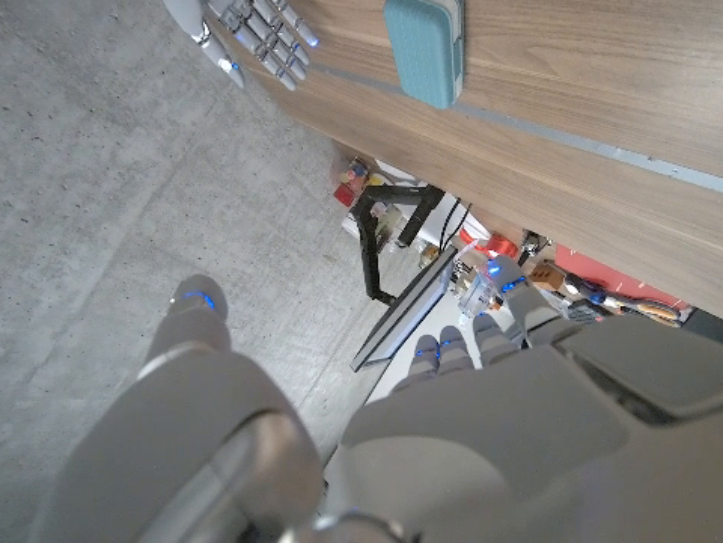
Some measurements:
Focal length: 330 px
Along the camera's viewing axis, the teal sponge-like block at (425, 44) is 35 cm out.
Relative to the camera, the point at (505, 230) sits at a depth of 89 cm.
Comparing the point at (353, 252) with the point at (136, 139), the nearer to the camera is the point at (136, 139).
Looking at the point at (50, 329) and the point at (405, 371), the one further back is the point at (405, 371).
Of the point at (264, 358) and the point at (51, 380), the shallower in depth is the point at (51, 380).
The teal sponge-like block at (425, 44) lies at a distance from the point at (136, 139) of about 77 cm.
Going straight from the point at (51, 380) to the point at (405, 371) covers 195 cm.
